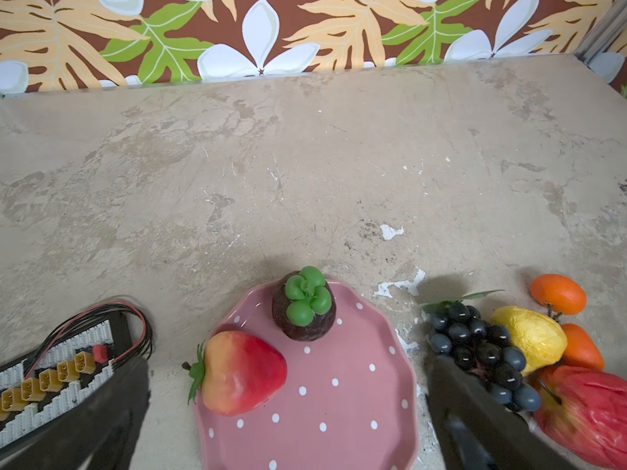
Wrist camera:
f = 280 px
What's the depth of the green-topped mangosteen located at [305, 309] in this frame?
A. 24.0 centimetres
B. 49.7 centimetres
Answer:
A
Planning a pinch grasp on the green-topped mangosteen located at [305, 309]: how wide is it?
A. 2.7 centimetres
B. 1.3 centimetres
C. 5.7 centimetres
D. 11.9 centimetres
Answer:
C
